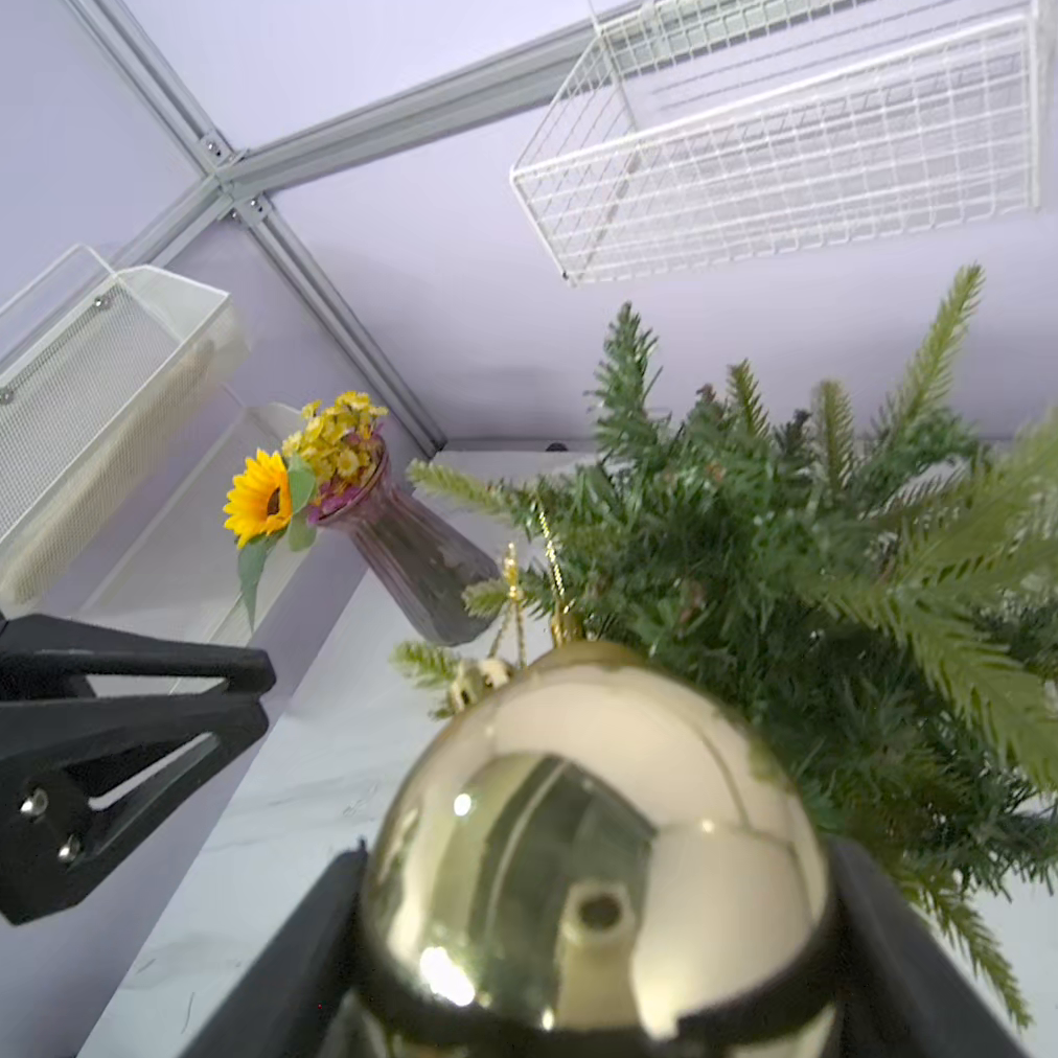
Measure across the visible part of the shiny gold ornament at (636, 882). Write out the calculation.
Physical size ≈ 5.1 cm
Edges: (364, 885), (828, 880)
Apparent size = √((828 − 364)² + (885 − 880)²) = 464 px
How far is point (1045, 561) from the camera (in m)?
0.188
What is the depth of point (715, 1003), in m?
0.066
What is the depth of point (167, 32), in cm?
66.4
